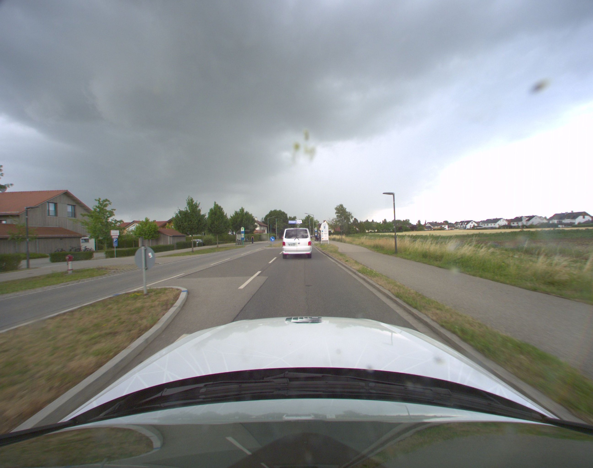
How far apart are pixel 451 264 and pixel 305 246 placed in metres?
7.33

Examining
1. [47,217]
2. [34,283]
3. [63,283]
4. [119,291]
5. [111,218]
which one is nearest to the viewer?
[119,291]

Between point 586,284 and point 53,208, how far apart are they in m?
54.5

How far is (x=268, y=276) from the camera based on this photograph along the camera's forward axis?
809 centimetres

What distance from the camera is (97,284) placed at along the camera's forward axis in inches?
312

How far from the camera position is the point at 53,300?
5.86m

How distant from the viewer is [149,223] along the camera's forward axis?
3260cm

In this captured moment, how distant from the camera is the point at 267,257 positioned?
15.3m

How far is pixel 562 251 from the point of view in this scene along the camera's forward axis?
1354 cm

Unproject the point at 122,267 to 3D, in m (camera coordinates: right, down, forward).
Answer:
(-11.15, 2.15, 13.92)

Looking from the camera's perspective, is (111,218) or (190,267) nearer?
(190,267)

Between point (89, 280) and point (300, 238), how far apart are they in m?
9.74

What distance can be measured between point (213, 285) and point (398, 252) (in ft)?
39.7

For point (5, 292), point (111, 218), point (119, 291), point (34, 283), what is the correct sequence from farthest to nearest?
point (111, 218) > point (34, 283) > point (5, 292) > point (119, 291)

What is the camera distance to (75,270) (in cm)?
1358

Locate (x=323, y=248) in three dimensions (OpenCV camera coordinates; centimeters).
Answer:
(209, 147, 2024)

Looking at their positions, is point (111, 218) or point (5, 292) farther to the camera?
point (111, 218)

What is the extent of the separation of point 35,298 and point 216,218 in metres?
27.0

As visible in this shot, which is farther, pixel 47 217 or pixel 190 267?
pixel 47 217

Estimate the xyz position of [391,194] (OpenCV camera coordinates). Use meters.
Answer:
(5.92, -2.50, 14.54)

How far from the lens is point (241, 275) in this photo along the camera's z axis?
8453 millimetres

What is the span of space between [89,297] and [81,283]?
3.56m

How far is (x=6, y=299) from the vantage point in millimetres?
6176
